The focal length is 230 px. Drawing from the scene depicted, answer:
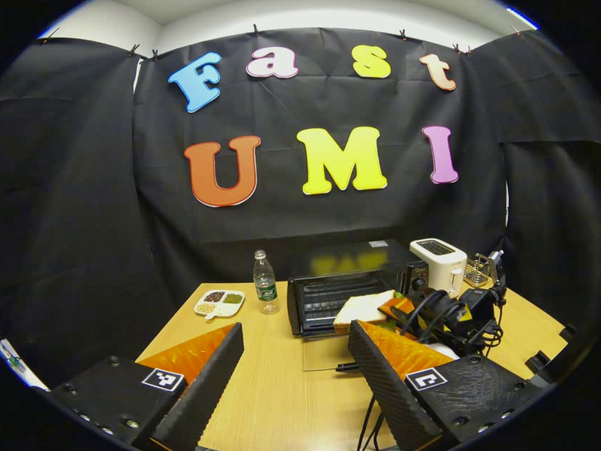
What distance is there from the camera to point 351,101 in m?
0.785

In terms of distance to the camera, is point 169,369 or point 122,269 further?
point 122,269

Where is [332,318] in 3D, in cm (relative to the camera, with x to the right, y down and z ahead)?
(7.8, 25.7, 51.6)

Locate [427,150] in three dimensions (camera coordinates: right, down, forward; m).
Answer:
(0.534, -0.360, 0.814)

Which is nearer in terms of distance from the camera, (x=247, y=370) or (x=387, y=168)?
(x=247, y=370)

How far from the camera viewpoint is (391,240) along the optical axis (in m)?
0.633

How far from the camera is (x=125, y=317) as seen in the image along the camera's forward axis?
611 millimetres

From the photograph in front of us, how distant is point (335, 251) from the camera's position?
1.960 feet

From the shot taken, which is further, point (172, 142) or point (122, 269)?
point (172, 142)

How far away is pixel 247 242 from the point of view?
0.841 meters

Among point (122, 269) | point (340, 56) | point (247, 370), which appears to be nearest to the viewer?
point (247, 370)

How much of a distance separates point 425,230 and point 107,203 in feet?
4.097

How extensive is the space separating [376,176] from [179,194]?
769 millimetres

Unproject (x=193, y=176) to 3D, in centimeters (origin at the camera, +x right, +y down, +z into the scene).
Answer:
(-40.6, -21.2, 78.4)

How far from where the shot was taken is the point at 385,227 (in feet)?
2.831

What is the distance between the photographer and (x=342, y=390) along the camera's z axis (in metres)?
0.324

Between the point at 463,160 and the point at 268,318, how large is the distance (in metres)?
1.073

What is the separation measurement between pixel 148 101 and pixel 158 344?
3.326 feet

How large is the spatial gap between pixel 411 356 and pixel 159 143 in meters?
0.992

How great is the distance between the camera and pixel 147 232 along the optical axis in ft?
2.529

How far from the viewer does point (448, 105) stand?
74.6 cm

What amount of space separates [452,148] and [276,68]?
2.757 feet

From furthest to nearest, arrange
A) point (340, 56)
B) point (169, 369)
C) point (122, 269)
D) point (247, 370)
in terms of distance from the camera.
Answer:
point (340, 56), point (122, 269), point (247, 370), point (169, 369)
